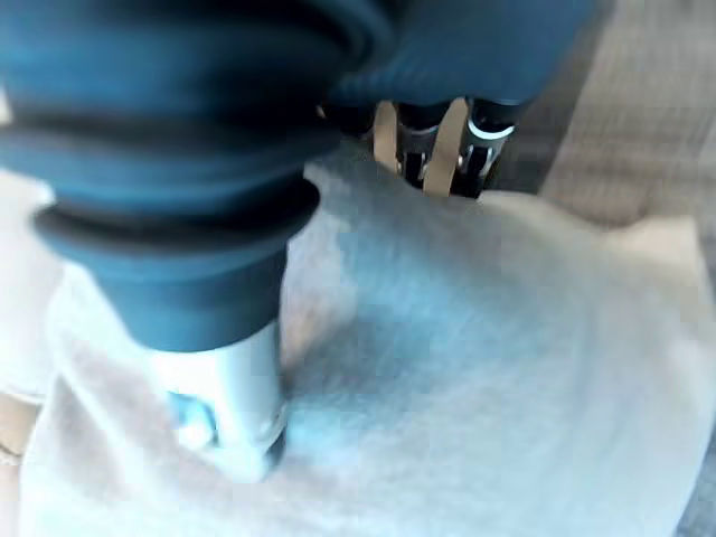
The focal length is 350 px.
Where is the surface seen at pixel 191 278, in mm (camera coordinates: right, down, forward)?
(-22, -1, 51)

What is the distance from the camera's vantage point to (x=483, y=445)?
0.118m

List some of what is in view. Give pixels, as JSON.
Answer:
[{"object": "cloth", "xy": [482, 357]}]

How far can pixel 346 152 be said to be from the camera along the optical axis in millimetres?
112

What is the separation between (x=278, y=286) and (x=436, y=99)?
0.061m

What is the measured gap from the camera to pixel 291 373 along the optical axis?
0.333 ft

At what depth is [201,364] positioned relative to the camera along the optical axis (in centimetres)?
6.3

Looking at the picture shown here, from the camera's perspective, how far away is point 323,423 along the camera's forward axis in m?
0.099

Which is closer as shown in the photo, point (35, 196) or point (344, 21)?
point (344, 21)

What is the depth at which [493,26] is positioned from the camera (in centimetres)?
6.0

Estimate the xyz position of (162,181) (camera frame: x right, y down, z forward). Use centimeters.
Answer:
(-2.2, -1.3, 4.4)

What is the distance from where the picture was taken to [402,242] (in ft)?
0.363

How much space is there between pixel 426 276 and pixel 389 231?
19 mm

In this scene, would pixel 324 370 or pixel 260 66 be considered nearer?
pixel 260 66

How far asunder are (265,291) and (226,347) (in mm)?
12

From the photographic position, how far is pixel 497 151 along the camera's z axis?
134 millimetres

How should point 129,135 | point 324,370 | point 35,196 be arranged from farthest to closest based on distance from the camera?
point 35,196 → point 324,370 → point 129,135

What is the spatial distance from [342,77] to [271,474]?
0.096 m
